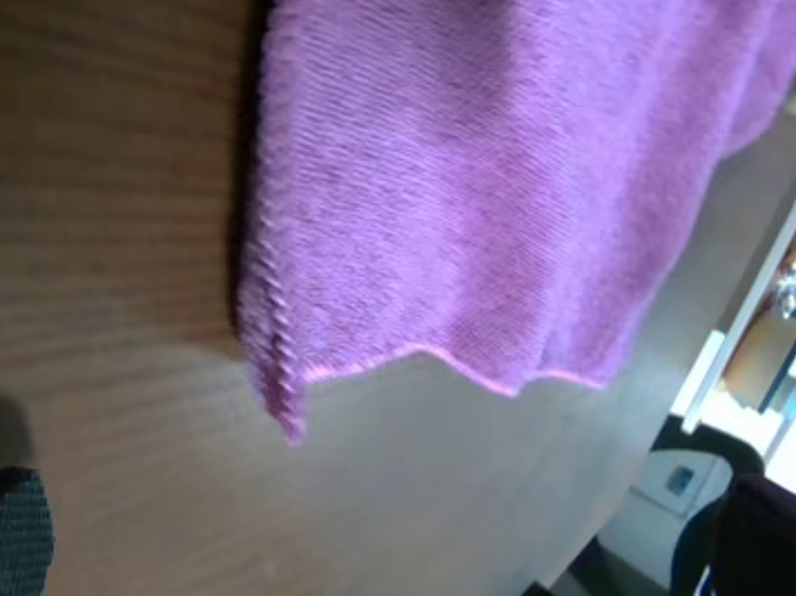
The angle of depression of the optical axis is 26 deg.
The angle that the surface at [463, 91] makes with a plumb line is 68 deg.
